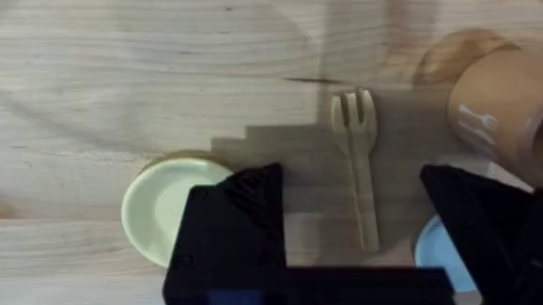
Compare the depth of pixel (437,29) and pixel (534,73); which is closer to the camera?
(a) pixel (534,73)
(b) pixel (437,29)
Answer: a
Tell me how far it is between pixel (230,147) and pixel (437,29).
(a) 2.8 cm
(b) 12.9 cm
(c) 1.3 cm
(d) 6.0 cm
Answer: b
Need the closer of pixel (311,115) and pixel (44,277) to the camera.
(a) pixel (311,115)
(b) pixel (44,277)
Answer: a
Q: distance between pixel (534,73) and pixel (63,111)?
(a) 13.1 cm
(b) 4.2 cm
(c) 23.0 cm
(d) 7.4 cm
Answer: c
Find the depth of pixel (63,111).
(a) 18.4 cm
(b) 9.0 cm
(c) 77.3 cm
(d) 37.7 cm
Answer: a
Quick one: depth of pixel (230,147)?
(a) 11.2 cm
(b) 35.3 cm
(c) 19.9 cm
(d) 6.3 cm
Answer: c
